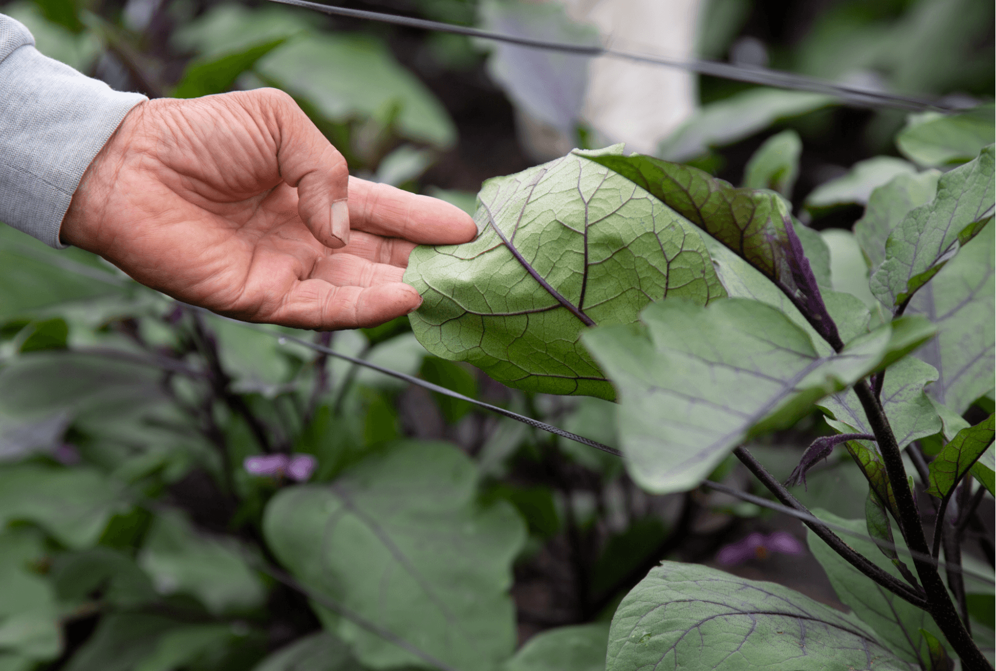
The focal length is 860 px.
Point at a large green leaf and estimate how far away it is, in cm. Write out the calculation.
Pixel: (718, 382)
Edge pixels: (619, 406), (930, 331)
Span in the image = √((930 - 619)² + (406 - 331)²) = 320 px
Real span ≈ 11.8 cm
Distance = focal length · real span / span in the image = 860 · 11.8 / 320 = 31.7 cm
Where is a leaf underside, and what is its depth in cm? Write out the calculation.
Pixel: (554, 274)
Edge pixels: (413, 328), (691, 226)
Span in the image = √((691 - 413)² + (328 - 226)²) = 296 px
Real span ≈ 14.4 cm
Distance = focal length · real span / span in the image = 860 · 14.4 / 296 = 41.8 cm
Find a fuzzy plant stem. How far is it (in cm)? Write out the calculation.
Pixel: (831, 535)
Edge pixels: (733, 451), (924, 606)
Span in the image = √((924 - 733)² + (606 - 451)²) = 246 px
Real span ≈ 11.4 cm
Distance = focal length · real span / span in the image = 860 · 11.4 / 246 = 39.9 cm
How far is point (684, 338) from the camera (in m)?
0.326
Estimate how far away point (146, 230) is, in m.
0.505
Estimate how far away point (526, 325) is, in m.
0.422
